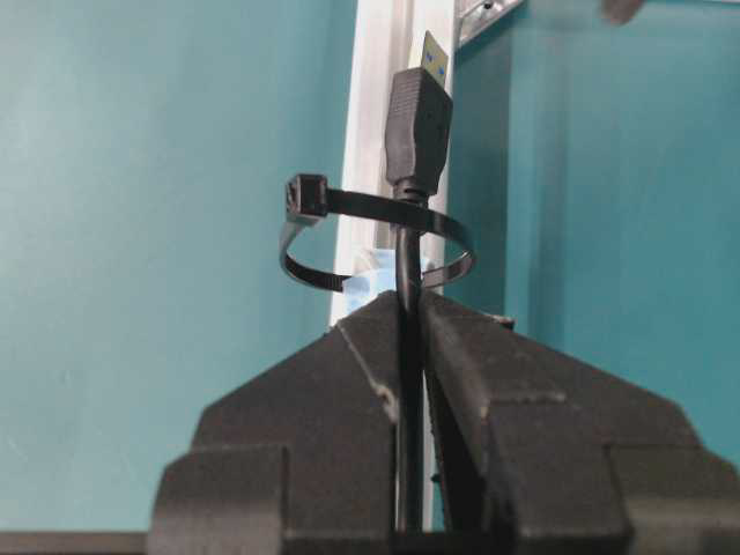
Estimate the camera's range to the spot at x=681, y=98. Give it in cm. 24
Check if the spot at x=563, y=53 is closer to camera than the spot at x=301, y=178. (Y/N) N
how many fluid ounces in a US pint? 16 US fluid ounces
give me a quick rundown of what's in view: A black cable with a USB plug on its end stands upright between two dark gripper jaws, with a black zip tie looped loosely around it. Behind it is a silvery metal upright with a bit of pale blue material on it, against teal surfaces.
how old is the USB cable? Can't tell its age from the photo.
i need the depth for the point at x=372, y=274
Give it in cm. 19
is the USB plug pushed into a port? No, its metal end is out in the open.
